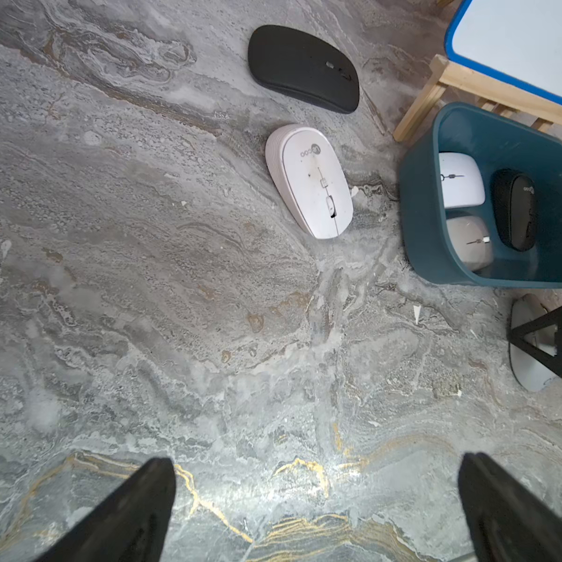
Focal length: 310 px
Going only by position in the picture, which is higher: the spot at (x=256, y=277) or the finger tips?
the spot at (x=256, y=277)
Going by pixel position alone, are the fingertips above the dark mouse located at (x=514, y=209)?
no
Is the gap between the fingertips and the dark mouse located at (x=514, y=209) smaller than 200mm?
no
